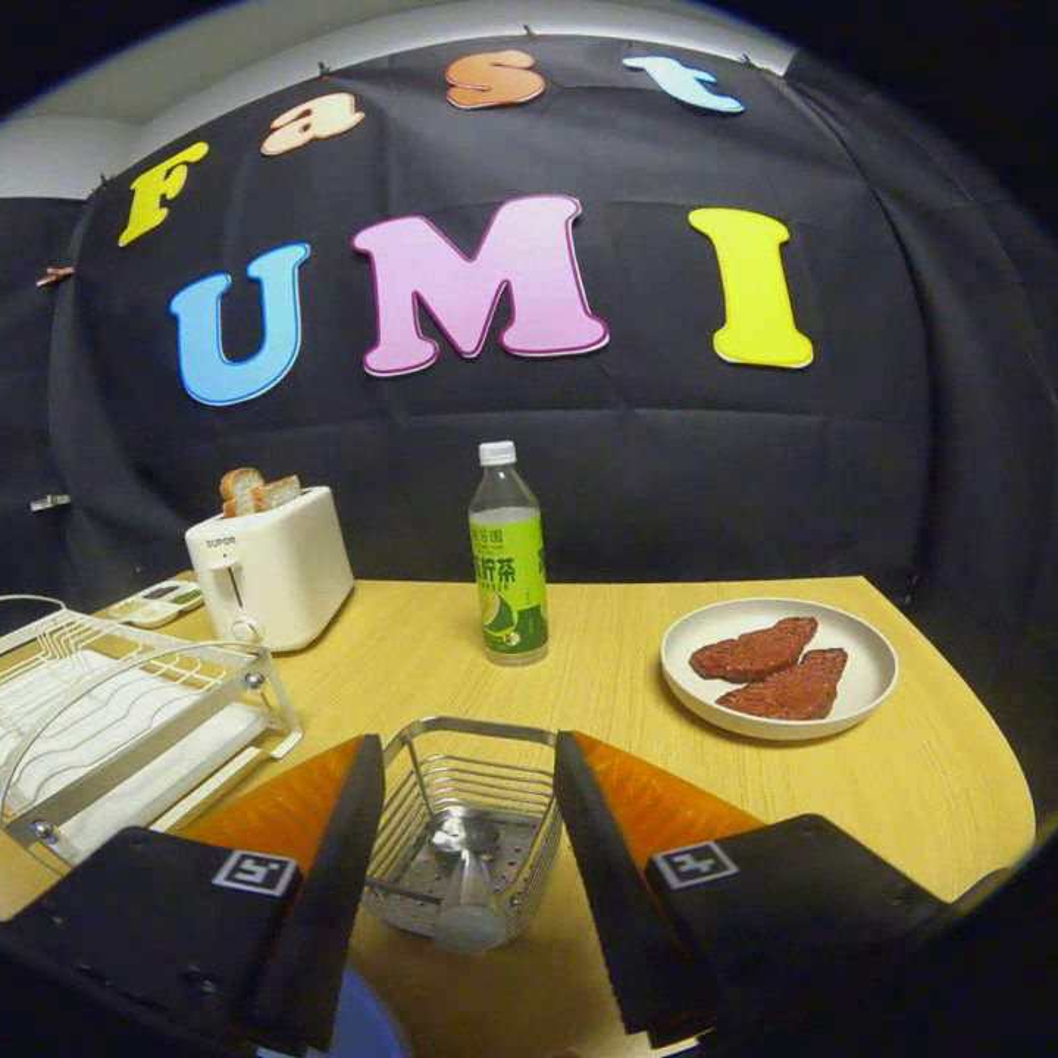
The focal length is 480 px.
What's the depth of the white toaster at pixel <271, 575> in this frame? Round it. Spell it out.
forty-five centimetres
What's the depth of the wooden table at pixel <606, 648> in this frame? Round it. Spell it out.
forty-three centimetres
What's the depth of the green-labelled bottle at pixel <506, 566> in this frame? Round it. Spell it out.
thirty-nine centimetres
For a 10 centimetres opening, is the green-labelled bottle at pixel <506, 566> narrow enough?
yes
